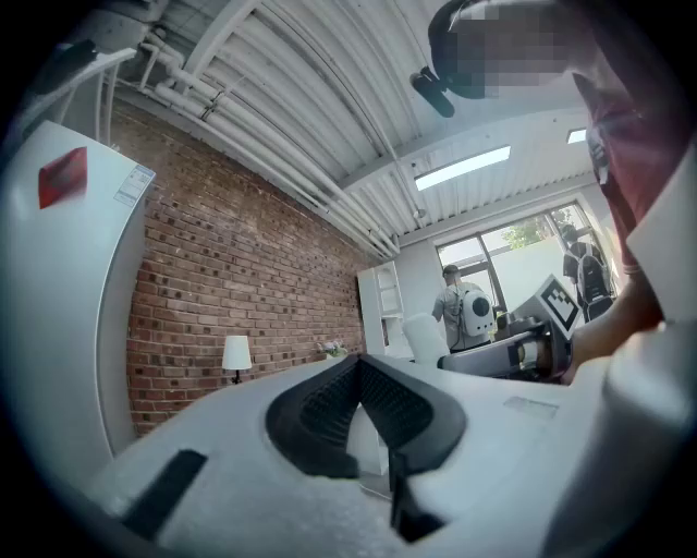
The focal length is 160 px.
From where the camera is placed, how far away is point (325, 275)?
1.775m

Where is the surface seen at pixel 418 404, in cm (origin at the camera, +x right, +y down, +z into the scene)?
(2.9, 5.7, 5.9)

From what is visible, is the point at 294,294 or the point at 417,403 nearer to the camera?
the point at 417,403

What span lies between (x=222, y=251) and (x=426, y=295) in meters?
2.931

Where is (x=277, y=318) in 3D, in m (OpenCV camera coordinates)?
(-0.558, 0.315, 1.147)

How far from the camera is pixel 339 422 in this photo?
77mm

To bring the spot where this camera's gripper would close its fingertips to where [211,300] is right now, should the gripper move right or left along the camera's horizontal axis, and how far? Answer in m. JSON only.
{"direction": "left", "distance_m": 0.834}

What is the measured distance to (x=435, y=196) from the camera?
230.0 centimetres

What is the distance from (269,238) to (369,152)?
1.431 m

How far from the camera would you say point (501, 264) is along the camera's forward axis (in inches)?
96.03

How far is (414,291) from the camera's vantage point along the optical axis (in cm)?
294.0

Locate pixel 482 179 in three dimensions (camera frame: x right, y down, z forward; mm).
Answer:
(2009, -1497, 1909)

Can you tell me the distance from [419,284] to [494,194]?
216.5 cm

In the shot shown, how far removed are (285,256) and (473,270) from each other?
124.06 inches

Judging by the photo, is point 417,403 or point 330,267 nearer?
point 417,403

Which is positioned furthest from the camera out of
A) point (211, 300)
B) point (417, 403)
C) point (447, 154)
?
point (447, 154)

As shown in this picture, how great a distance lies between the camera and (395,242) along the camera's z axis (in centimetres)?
314.3

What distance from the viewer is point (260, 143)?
3.769 ft

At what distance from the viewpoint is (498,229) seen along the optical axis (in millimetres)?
2547

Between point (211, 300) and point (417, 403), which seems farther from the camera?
point (211, 300)

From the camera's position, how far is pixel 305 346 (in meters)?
1.289

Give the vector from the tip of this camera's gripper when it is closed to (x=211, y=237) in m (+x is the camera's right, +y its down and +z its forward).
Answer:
(-0.919, -0.311, 0.756)

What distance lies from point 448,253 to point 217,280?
3.571 meters

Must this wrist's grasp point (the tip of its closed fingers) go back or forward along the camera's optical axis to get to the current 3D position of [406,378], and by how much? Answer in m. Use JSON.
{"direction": "back", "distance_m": 0.034}

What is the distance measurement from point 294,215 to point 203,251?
3.236 feet

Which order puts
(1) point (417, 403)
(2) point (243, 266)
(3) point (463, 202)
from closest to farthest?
(1) point (417, 403)
(2) point (243, 266)
(3) point (463, 202)

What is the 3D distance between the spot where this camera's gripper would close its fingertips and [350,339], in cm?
183.9
